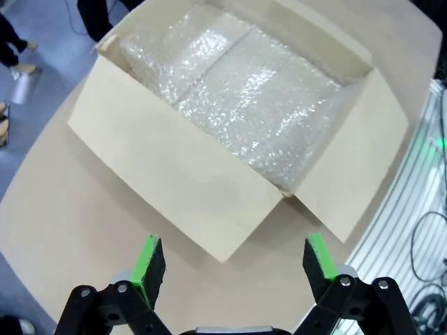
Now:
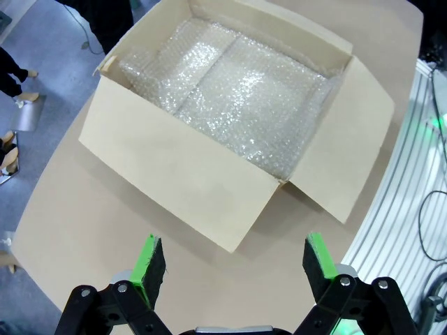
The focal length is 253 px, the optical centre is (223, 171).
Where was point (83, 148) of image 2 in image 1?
[72, 131]
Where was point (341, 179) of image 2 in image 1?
[347, 197]
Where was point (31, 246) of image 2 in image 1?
[10, 231]
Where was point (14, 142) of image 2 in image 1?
[5, 114]
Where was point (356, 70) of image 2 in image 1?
[375, 82]
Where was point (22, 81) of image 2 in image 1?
[20, 52]
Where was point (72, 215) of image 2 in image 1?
[54, 203]
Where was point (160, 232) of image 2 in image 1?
[146, 232]
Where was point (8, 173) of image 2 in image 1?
out of view
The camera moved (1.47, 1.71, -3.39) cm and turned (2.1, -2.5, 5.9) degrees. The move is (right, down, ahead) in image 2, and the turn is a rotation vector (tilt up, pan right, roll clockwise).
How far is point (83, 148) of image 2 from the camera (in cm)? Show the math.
Same point in image 1: (72, 131)
Lens distortion: too large to triangulate
Depth ≈ 46.6 cm
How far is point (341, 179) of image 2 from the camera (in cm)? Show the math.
Same point in image 1: (347, 197)
Lens distortion: too large to triangulate
Depth ≈ 33.9 cm
